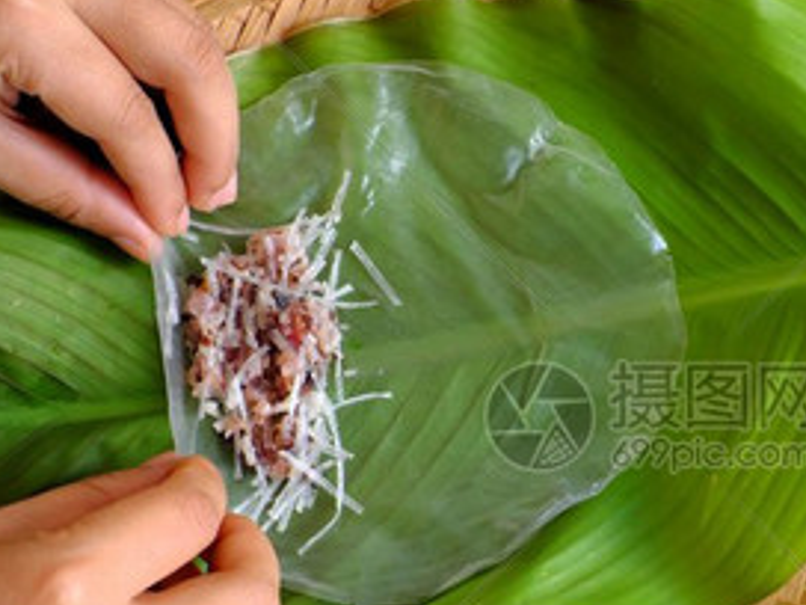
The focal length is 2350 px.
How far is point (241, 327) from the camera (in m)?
0.700
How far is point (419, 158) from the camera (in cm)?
71.6
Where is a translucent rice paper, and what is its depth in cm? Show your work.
Location: (440, 315)
Edge pixels: (434, 66), (451, 582)
Size in the image = √((451 − 434)² + (582 − 66)²) = 516 px
Real size ≈ 15.5 cm
Depth = focal length × real size ÷ size in the image = 2350 × 15.5 ÷ 516 = 70.6 cm
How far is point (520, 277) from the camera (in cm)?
71.4
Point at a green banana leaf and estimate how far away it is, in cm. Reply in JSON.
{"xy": [768, 247], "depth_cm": 70.9}
